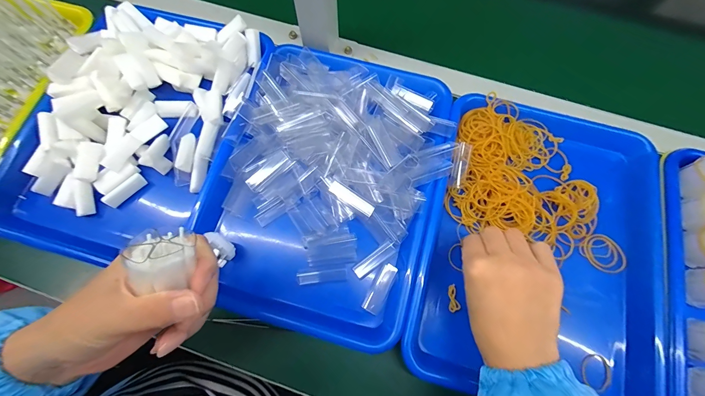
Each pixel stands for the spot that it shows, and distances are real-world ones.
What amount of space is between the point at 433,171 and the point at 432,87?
0.387 ft

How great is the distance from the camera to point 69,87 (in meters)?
0.358

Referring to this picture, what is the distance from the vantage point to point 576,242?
35.1 cm

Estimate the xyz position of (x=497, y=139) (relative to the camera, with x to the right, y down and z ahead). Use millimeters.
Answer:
(176, -71, 364)

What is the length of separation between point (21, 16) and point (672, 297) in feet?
2.699

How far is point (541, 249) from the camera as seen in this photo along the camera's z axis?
0.277m

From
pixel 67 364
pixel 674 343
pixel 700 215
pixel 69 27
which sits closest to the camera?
pixel 67 364

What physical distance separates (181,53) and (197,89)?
4.4 cm

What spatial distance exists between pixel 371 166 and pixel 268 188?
12.2 cm

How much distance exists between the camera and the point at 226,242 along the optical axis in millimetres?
321

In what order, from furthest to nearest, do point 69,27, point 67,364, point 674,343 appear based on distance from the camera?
point 69,27
point 674,343
point 67,364

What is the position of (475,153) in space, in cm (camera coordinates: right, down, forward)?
(14.9, -5.3, 36.4)

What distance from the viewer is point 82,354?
0.198 meters

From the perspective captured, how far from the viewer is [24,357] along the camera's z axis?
197 millimetres

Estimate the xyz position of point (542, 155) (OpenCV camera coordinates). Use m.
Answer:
(0.237, -0.053, 0.376)

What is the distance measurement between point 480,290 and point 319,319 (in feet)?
0.551

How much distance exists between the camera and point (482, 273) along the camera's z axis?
260 mm

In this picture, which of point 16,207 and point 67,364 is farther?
point 16,207

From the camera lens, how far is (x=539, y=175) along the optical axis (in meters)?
0.370

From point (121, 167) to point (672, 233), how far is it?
0.623 m

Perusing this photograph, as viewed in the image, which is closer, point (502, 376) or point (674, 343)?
point (502, 376)

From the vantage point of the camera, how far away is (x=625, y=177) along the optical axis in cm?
36.6

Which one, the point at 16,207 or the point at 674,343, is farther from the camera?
the point at 16,207
